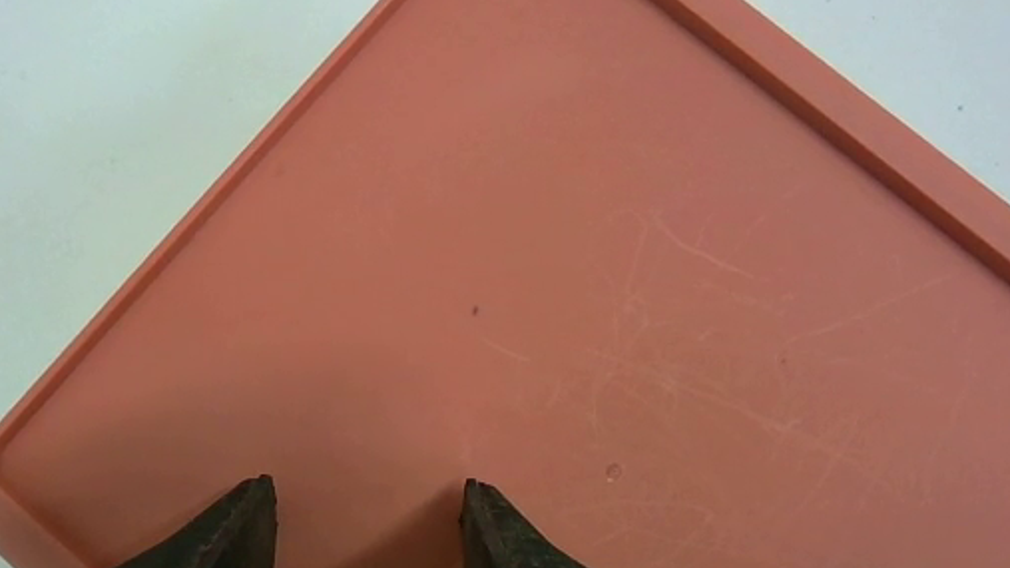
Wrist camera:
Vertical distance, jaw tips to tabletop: 146 millimetres
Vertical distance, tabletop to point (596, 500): 145 millimetres
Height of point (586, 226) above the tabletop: 146 millimetres
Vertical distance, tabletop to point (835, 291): 145 millimetres
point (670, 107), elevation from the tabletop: 146 millimetres
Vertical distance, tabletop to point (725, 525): 144 millimetres
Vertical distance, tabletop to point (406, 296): 146 millimetres
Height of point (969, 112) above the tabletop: 0 millimetres
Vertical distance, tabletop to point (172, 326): 147 millimetres
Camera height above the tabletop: 296 millimetres
